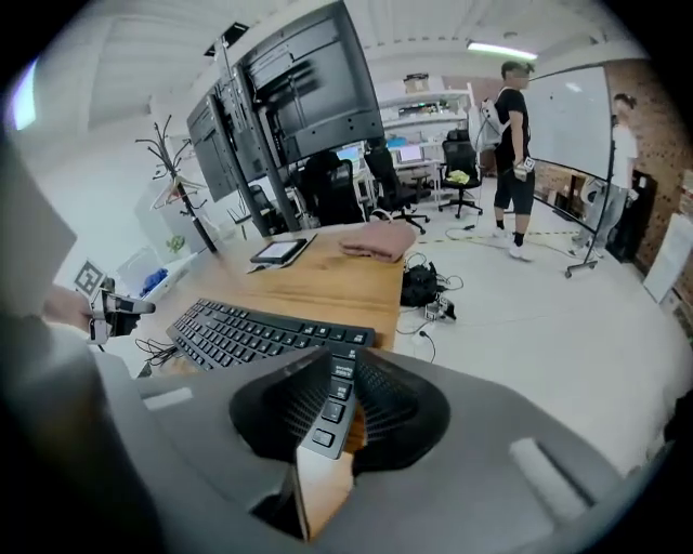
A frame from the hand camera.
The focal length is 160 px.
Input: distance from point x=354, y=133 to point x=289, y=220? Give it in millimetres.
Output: About 448 mm.
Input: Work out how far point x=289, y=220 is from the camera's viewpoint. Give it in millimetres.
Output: About 699 mm.
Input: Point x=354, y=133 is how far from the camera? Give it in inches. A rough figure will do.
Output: About 20 in.
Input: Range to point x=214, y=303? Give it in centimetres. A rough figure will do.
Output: About 29 cm.
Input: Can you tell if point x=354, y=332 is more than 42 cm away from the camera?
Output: No.
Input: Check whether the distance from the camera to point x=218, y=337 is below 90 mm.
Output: No.
